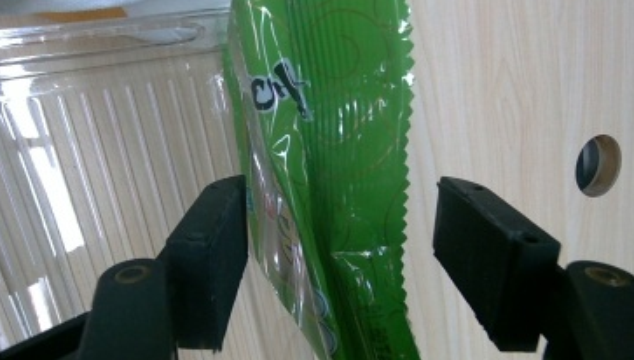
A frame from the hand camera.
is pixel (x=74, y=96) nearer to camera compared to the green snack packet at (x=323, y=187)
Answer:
No.
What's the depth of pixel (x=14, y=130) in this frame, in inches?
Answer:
The distance from the camera to pixel (x=14, y=130) is 7in.
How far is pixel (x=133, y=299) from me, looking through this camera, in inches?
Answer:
The distance between the lens and pixel (x=133, y=299) is 2in.
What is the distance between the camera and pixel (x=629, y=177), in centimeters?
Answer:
The depth of pixel (x=629, y=177) is 32cm.
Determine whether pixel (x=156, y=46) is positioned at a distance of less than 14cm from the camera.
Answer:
No.
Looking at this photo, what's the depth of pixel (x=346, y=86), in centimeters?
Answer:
Pixel (x=346, y=86) lies at roughly 7cm from the camera.
